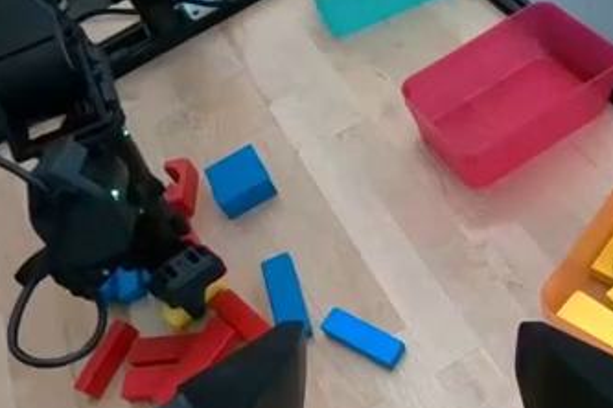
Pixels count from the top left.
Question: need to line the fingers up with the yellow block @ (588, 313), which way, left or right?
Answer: Pretty sure it's right.

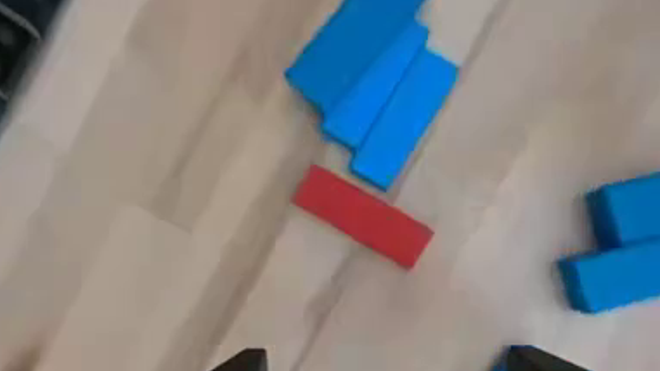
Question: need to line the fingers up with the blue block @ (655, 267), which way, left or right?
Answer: Pretty sure it's right.

